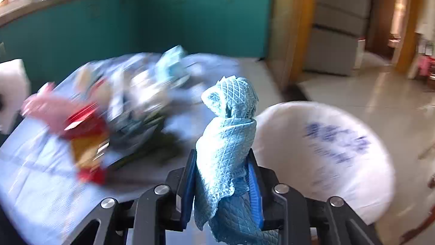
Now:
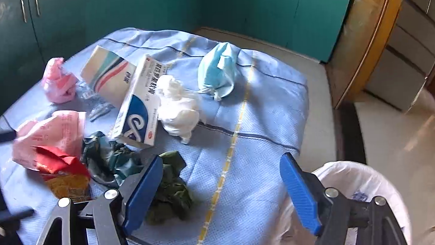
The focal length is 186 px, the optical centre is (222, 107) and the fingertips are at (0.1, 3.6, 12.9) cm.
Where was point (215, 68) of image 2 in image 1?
[169, 68]
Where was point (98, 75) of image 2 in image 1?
[87, 87]
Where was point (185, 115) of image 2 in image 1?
[159, 94]
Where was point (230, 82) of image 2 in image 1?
[184, 74]
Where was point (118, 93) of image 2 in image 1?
[106, 96]
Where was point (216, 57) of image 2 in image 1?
[168, 59]
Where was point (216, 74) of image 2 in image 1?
[172, 70]
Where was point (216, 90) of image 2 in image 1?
[174, 82]
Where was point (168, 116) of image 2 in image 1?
[149, 96]
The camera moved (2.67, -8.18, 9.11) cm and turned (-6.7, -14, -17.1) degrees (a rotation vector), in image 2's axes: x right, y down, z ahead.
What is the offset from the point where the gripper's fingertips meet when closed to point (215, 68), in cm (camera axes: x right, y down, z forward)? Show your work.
Same point in image 1: (169, 68)
Lens distortion: too large to triangulate
Estimated depth ~ 26.3 cm
Right of the camera = (x - centre x) * depth / focal length = (215 - 222) * 26.3 / 186 = -1.0 cm
Down from the camera = (y - centre y) * depth / focal length = (68 - 107) * 26.3 / 186 = -5.5 cm
From the fingertips = (right, down, depth) - fingertips = (-1.0, -5.5, 26.3) - (0.1, 3.6, 12.9) = (-1.1, -9.1, 13.4) cm
Between the fingers? no
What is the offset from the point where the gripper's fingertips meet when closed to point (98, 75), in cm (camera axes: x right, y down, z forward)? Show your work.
Same point in image 1: (87, 87)
Lens distortion: too large to triangulate
Estimated depth ~ 19.8 cm
Right of the camera ~ -16.0 cm
Down from the camera ~ -4.2 cm
From the fingertips = (right, down, depth) - fingertips = (-16.0, -4.2, 19.8) - (0.1, 3.6, 12.9) = (-16.1, -7.8, 6.9) cm
Between the fingers? no
